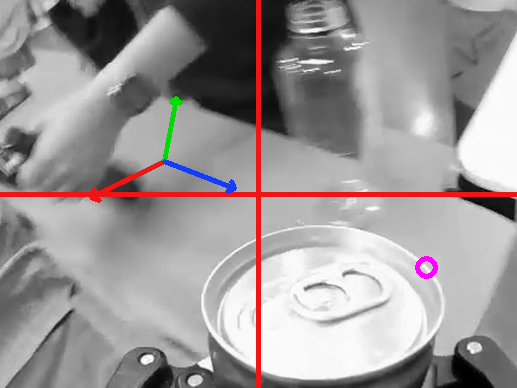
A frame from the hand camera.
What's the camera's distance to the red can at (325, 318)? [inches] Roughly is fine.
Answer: About 3 in
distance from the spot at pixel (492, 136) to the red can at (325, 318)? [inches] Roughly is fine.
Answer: About 20 in
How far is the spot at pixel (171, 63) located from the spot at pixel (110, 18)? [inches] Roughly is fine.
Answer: About 38 in
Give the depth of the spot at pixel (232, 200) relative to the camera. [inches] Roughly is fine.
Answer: About 21 in
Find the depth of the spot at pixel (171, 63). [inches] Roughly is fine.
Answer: About 18 in
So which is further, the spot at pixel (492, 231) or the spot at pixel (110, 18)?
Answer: The spot at pixel (110, 18)
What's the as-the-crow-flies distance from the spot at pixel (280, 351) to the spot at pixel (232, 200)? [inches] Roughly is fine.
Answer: About 18 in
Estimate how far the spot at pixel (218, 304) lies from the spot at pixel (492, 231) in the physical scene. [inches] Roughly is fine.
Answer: About 16 in
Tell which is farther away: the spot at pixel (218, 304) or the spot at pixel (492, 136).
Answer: The spot at pixel (492, 136)
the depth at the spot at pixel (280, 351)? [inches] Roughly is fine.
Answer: About 3 in
